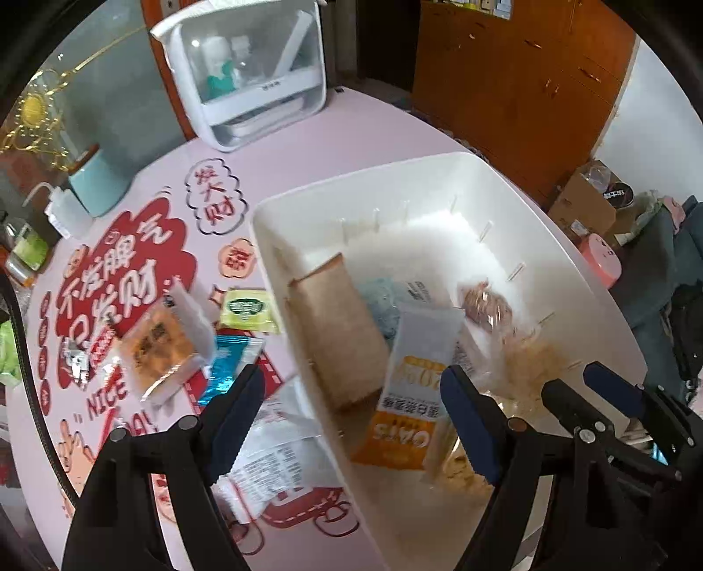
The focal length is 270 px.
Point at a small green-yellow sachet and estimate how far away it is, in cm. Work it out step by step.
Pixel: (248, 309)
Opposite edges: (248, 331), (250, 289)
Apparent size = sqrt((250 - 248)**2 + (331 - 289)**2) = 42 px
Actual size ~ 4.1 cm
Distance = focal length * actual size / apparent size = 270 * 4.1 / 42 = 26.4 cm
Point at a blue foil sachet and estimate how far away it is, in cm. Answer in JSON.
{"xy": [228, 369], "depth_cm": 21.2}
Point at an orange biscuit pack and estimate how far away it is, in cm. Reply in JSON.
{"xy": [160, 347], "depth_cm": 20.3}
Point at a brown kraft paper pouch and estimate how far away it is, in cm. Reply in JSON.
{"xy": [338, 334], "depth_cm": 20.9}
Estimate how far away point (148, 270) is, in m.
0.295
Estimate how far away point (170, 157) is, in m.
0.429
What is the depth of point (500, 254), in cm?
27.3
